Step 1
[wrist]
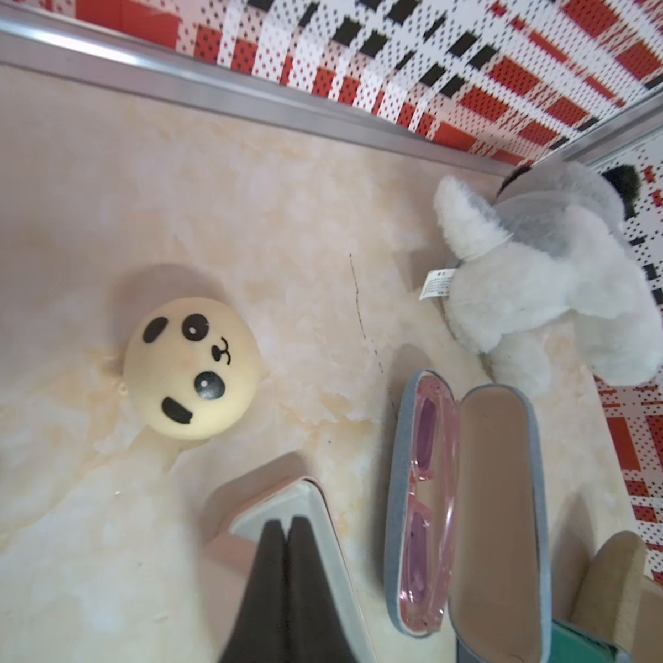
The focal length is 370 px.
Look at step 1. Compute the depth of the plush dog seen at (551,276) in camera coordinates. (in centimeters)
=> Roughly 25.6 cm
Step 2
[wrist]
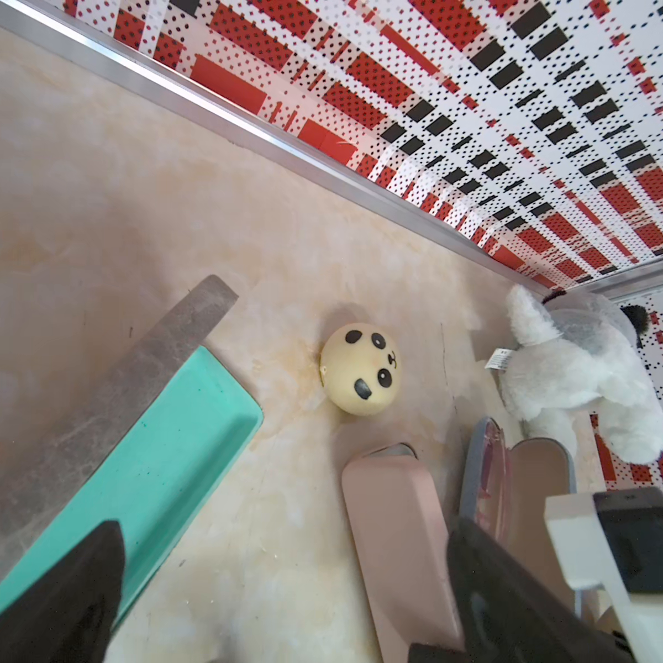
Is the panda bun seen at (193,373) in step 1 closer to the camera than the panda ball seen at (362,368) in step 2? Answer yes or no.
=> Yes
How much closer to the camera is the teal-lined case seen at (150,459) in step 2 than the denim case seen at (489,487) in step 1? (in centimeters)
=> 4.1 cm
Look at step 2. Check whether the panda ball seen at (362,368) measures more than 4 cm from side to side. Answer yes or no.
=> Yes
